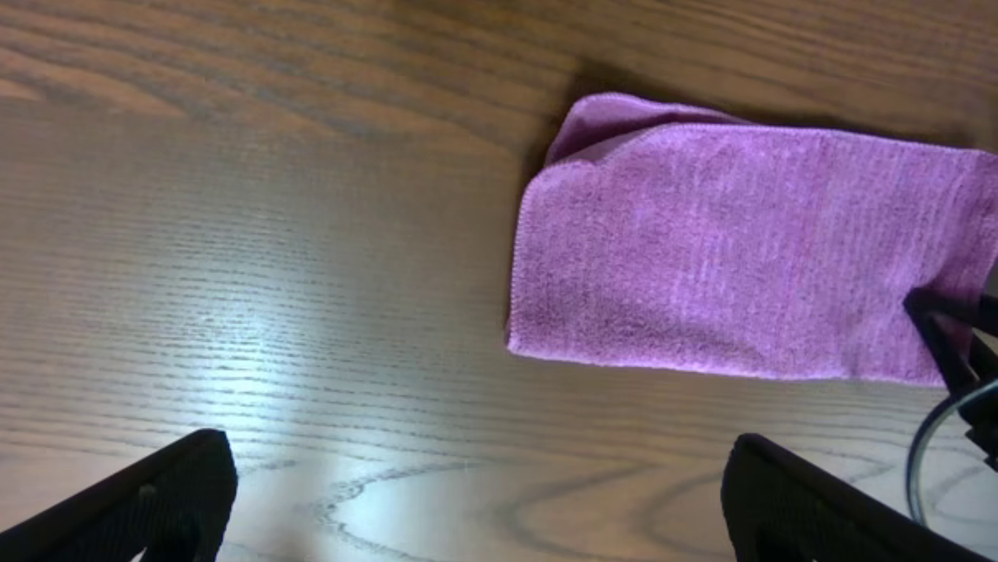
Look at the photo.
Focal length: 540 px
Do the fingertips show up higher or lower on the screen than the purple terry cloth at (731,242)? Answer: lower
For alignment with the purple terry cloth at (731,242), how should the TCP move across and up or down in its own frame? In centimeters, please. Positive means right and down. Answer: (15.0, 5.1)
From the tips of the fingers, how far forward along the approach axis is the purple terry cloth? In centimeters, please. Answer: 21.7
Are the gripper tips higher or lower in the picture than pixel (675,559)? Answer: higher
